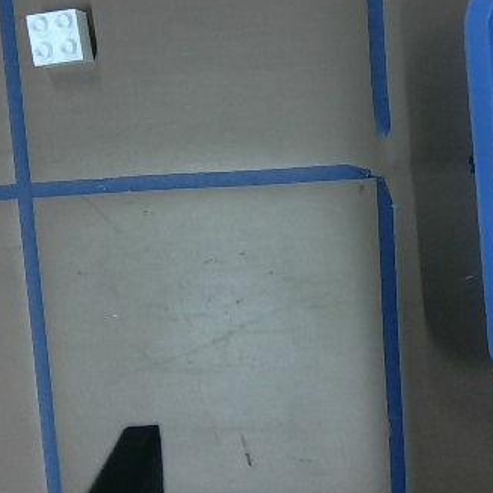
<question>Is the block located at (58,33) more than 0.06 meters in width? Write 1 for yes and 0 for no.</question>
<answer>0</answer>
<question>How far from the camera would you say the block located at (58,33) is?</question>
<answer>Around 44.1 centimeters.</answer>
